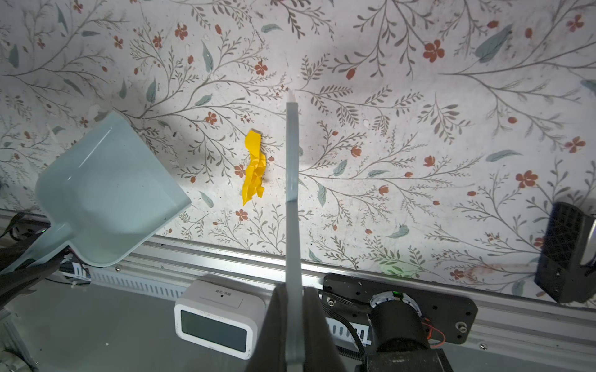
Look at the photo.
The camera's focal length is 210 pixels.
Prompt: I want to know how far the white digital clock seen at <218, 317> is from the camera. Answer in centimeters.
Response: About 30.9 centimeters.

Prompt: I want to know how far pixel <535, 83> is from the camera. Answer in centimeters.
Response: About 19.7 centimeters.

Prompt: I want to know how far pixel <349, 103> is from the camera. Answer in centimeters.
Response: About 23.4 centimeters.

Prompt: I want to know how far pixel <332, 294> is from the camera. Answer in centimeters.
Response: About 31.8 centimeters.

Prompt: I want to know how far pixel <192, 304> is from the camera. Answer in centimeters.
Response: About 31.7 centimeters.

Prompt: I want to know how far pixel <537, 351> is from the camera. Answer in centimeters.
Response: About 27.5 centimeters.

